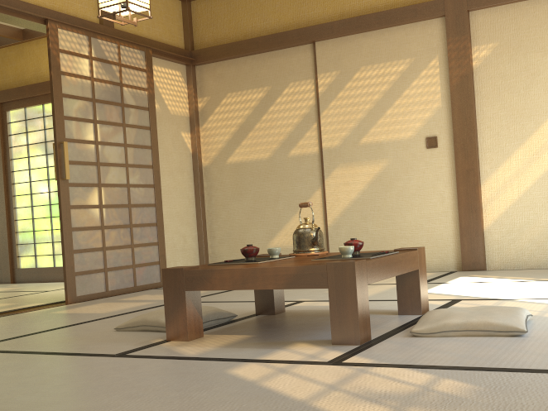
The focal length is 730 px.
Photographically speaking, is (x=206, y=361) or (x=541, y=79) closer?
(x=206, y=361)

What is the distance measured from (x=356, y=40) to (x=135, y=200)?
252 centimetres

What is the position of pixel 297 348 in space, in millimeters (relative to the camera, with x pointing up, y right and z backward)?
(-602, 99, -3073)

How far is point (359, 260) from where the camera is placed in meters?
3.15

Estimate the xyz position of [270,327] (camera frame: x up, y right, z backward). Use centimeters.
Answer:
(-63, -2, -376)

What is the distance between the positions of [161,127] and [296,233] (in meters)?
3.52

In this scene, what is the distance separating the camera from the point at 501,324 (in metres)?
3.04

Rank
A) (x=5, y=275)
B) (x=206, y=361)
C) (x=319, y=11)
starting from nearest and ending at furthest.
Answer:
(x=206, y=361) → (x=319, y=11) → (x=5, y=275)

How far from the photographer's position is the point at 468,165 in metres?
6.30

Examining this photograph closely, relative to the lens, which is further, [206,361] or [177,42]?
[177,42]

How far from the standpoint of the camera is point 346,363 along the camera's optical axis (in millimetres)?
2693

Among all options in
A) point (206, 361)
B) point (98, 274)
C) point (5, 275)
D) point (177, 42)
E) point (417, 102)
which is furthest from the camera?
point (5, 275)

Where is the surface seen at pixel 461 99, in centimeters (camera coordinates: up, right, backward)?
(91, 160, -632)

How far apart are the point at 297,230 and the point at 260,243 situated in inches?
132

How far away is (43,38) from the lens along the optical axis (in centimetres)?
872

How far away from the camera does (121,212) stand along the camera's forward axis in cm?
644

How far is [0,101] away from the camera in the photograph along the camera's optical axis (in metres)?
8.97

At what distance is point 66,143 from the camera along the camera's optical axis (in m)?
5.83

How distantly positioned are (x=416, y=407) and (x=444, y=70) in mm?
4902

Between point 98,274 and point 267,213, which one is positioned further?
point 267,213

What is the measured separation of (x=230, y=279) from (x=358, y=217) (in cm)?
366

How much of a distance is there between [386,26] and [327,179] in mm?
1500

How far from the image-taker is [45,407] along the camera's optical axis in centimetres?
231
